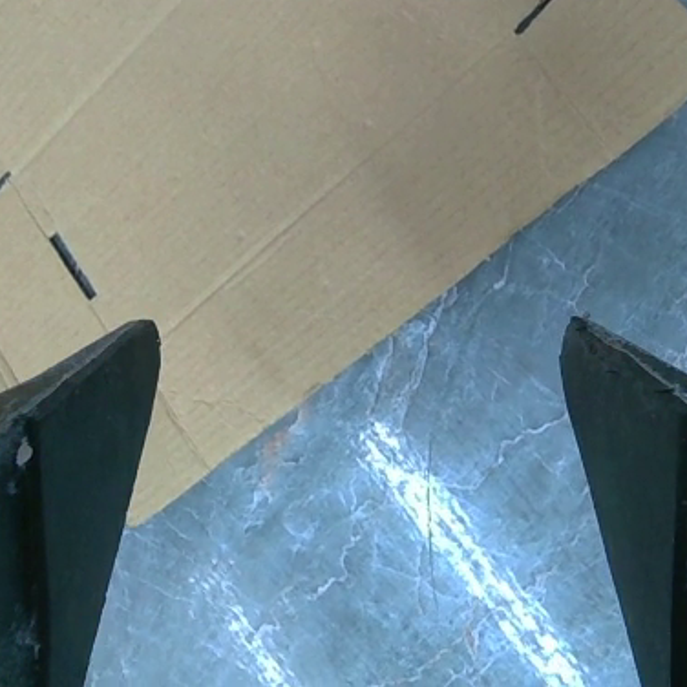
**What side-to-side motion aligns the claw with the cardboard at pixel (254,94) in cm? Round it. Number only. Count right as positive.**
-3

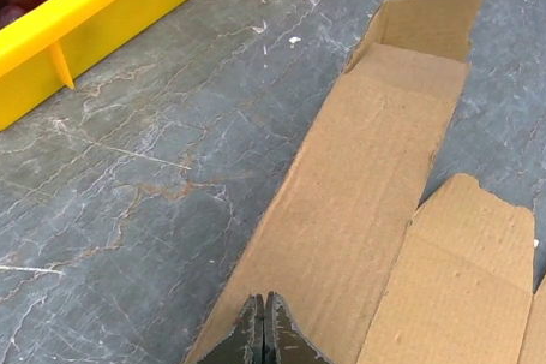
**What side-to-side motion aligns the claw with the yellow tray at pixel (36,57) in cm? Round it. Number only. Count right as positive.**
-11

